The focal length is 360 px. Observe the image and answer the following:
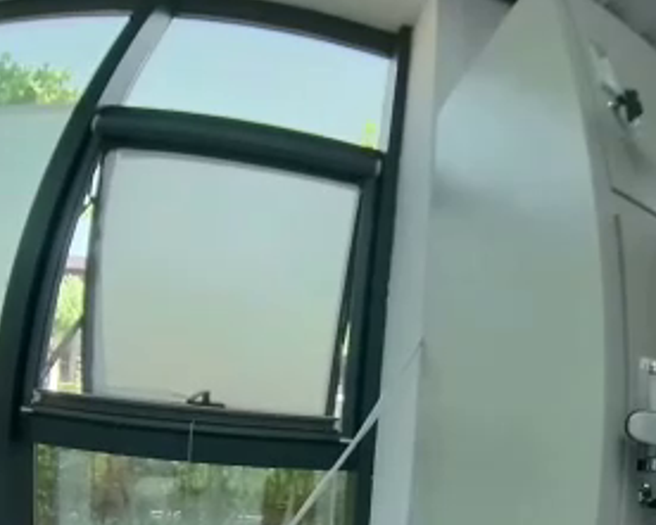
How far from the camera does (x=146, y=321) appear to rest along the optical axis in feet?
3.388

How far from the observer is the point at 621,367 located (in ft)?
0.786

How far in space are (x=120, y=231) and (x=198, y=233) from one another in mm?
246

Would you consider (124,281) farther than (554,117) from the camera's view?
Yes

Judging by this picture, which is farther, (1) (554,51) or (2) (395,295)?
(2) (395,295)

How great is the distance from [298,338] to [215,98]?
855mm

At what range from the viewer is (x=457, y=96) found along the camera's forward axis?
0.747 m

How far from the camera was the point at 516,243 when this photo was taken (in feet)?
1.371

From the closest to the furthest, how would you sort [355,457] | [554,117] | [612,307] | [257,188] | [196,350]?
[612,307]
[554,117]
[355,457]
[196,350]
[257,188]

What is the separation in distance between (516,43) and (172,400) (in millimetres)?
1161

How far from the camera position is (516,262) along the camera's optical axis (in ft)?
1.342

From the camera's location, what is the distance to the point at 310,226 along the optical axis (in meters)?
1.137

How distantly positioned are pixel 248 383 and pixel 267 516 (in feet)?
1.276

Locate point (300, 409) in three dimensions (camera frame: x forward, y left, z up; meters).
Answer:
(0.997, 0.090, -0.425)

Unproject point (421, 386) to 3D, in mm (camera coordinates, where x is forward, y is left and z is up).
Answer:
(602, -167, -218)

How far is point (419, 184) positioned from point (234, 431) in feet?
2.444

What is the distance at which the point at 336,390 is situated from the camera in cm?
101.7

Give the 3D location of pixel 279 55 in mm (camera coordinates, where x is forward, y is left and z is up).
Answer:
(1345, 193, 774)

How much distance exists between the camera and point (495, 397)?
1.248ft

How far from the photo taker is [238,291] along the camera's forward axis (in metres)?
1.072

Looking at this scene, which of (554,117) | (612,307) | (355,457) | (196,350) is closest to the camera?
(612,307)

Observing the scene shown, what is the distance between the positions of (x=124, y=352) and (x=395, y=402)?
0.810 metres

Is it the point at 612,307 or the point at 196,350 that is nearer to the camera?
the point at 612,307
